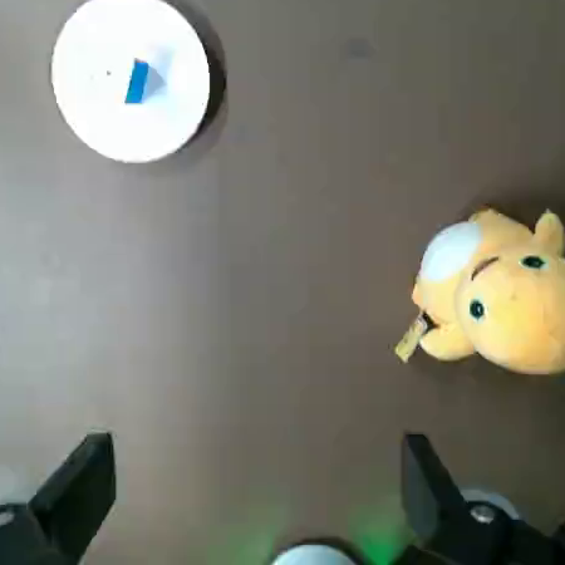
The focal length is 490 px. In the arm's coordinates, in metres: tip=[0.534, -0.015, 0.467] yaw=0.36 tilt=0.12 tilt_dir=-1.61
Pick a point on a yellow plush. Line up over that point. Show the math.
Yellow plush: pixel (497, 291)
Spot straight below the gripper: (300, 226)
Error right in the picture ≈ 0.170 m
Error up in the picture ≈ -0.027 m
Picture right, in the arm's axes = (cos(yaw), sin(yaw)) = (cos(0.36), sin(0.36)) = (0.936, 0.352)
Picture up, in the arm's axes = (-sin(yaw), cos(yaw)) = (-0.352, 0.936)
Move = error right * picture right + error up * picture up = 0.170 * (0.936, 0.352) + (-0.027) * (-0.352, 0.936) = (0.169, 0.035) m
New position = tip + move = (0.534, -0.015) + (0.169, 0.035) = (0.703, 0.020) m
Distance to move = sqrt(0.169^2 + 0.035^2) = 0.173 m
Lined up before the move (within 0.02 m)? 0.173 >= 0.02, so no
